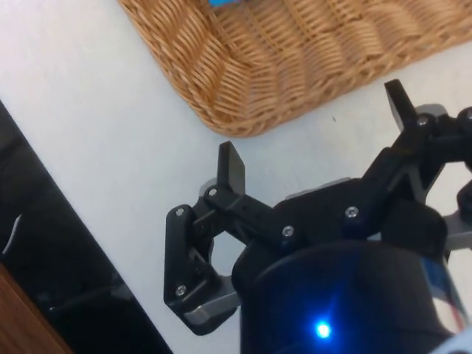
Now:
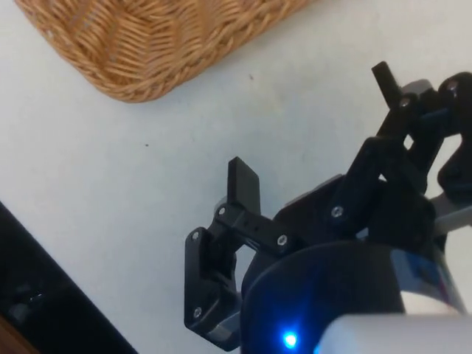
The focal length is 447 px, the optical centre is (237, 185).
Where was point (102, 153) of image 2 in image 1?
[183, 178]
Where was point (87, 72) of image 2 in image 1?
[199, 109]
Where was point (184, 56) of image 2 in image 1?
[288, 101]
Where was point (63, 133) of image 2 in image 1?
[149, 158]
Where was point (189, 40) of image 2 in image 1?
[291, 87]
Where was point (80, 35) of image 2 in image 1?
[195, 75]
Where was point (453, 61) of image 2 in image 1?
out of view
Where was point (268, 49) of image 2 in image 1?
[354, 97]
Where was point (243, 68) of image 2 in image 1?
[327, 112]
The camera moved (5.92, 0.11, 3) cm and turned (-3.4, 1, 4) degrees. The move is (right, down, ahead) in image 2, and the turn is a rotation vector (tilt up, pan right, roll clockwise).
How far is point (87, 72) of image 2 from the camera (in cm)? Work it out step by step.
Same point in image 1: (199, 109)
Lens distortion: small
Without the rotation = (199, 109) rotated by (3.4, -1, -4) degrees = (184, 84)
Disparity in x = 184 - 87 = 97 px
Pixels from centre = 184 - 237 = -53 px
Depth = (focal length × move right - pixels from centre × move ahead) / disparity = (447 × 5.92 - (-53) × 3) / 97 = (2646.24 - (-159)) / 97 = 2805.24 / 97 = 28.9 cm
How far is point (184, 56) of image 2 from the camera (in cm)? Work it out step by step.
Same point in image 1: (288, 101)
Lens distortion: small
Without the rotation = (288, 101) rotated by (3.4, -1, -4) degrees = (274, 70)
Disparity in x = 274 - 184 = 90 px
Pixels from centre = 274 - 237 = 37 px
Depth = (focal length × move right - pixels from centre × move ahead) / disparity = (447 × 5.92 - 37 × 3) / 90 = (2646.24 - 111) / 90 = 2535.24 / 90 = 28.2 cm
